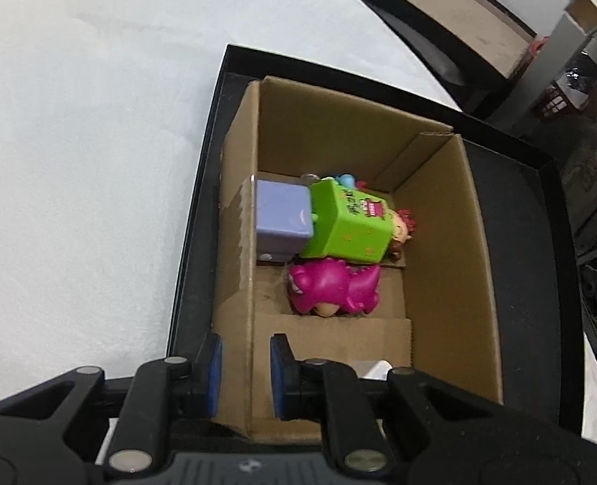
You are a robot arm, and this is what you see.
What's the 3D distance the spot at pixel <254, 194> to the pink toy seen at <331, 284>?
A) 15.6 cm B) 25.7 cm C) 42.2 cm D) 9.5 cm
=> D)
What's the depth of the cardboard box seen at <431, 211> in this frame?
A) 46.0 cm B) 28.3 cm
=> B)
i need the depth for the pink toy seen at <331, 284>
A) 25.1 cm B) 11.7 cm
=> A)
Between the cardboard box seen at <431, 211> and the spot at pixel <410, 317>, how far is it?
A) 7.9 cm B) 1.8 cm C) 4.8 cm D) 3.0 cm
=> A)
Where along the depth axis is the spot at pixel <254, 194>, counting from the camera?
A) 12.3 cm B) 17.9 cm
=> B)
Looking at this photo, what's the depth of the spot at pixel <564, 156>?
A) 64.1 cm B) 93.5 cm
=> A)
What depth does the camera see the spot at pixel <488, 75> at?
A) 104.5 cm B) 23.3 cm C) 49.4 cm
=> C)
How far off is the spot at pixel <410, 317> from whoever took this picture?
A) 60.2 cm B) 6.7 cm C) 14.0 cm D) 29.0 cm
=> D)
